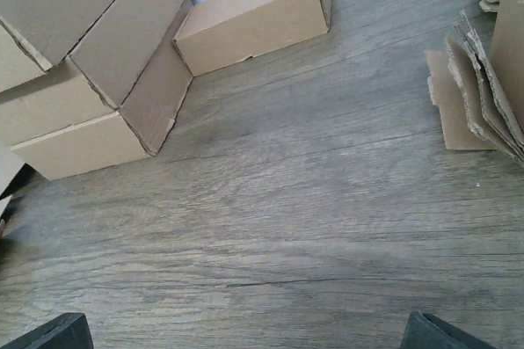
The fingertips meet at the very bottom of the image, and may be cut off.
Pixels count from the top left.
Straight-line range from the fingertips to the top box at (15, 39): 30 cm.
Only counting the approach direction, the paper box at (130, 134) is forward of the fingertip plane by 28 cm.
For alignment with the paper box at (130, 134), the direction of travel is left.
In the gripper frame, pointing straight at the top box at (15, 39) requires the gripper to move up.
